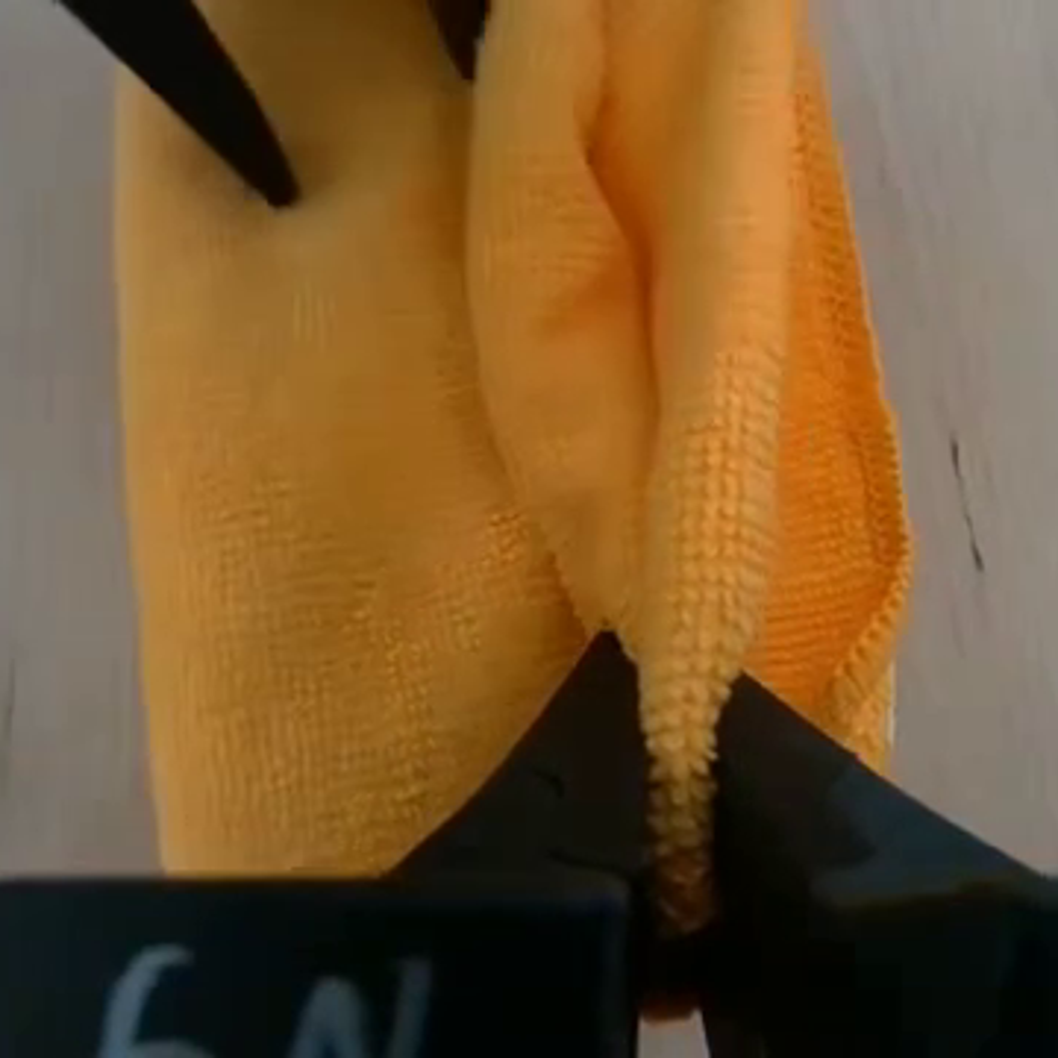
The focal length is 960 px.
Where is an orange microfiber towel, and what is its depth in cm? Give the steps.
Pixel: (504, 412)
Edges: (127, 464), (894, 464)
Span in the image = 894 − 127 = 767 px
True span ≈ 10.2 cm
Distance from the camera = focal length × true span ÷ span in the image = 960 × 10.2 ÷ 767 = 12.8 cm
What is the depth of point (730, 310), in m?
0.103
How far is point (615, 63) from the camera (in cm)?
12.4
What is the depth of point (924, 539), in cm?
14.2
